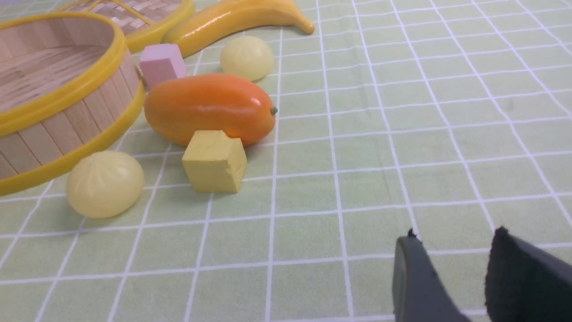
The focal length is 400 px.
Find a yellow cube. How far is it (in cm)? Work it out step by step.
Pixel: (215, 155)
Edge pixels: (182, 160), (246, 162)
Apparent size = sqrt((246 - 182)^2 + (162 - 160)^2) = 64 px
Real size: about 5.1 cm
Depth = focal length * real size / apparent size = 400 * 5.1 / 64 = 31.9 cm
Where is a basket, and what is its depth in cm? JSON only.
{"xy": [72, 90], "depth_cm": 32.6}
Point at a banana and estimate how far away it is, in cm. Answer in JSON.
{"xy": [233, 16], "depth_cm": 48.8}
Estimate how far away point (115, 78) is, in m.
0.36
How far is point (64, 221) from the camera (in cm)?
31.4
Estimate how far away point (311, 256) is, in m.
0.26
